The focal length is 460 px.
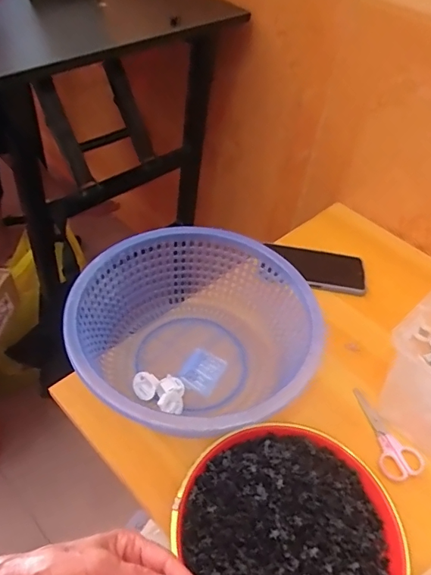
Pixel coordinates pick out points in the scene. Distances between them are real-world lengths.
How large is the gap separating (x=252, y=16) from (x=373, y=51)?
0.798 feet

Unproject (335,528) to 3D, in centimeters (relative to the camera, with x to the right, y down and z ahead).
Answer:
(11.6, 23.4, 44.9)

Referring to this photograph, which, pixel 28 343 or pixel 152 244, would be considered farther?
pixel 28 343

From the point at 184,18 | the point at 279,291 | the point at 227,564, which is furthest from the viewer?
the point at 184,18

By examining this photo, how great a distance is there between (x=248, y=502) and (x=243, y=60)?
79.4 cm

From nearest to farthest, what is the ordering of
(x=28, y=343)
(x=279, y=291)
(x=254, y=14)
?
(x=279, y=291), (x=254, y=14), (x=28, y=343)

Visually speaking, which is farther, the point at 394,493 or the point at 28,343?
the point at 28,343

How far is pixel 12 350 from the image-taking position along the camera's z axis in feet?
3.094

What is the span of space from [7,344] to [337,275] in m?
0.659

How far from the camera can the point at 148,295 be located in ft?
2.087

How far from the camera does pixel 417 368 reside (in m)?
0.562

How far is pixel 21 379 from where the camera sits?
999mm

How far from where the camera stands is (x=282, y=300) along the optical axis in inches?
23.00

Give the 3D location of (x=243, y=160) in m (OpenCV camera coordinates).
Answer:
(0.061, -0.279, 1.026)

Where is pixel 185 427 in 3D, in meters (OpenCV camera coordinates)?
(-0.027, 0.128, 0.422)

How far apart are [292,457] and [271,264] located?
234mm

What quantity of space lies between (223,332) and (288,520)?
24.4 centimetres

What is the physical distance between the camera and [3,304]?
74.1 centimetres

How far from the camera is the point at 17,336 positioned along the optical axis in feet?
3.043

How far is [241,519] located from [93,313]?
274 millimetres

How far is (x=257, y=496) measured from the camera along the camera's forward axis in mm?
461

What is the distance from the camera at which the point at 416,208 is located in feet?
2.579

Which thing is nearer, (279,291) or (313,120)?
(279,291)
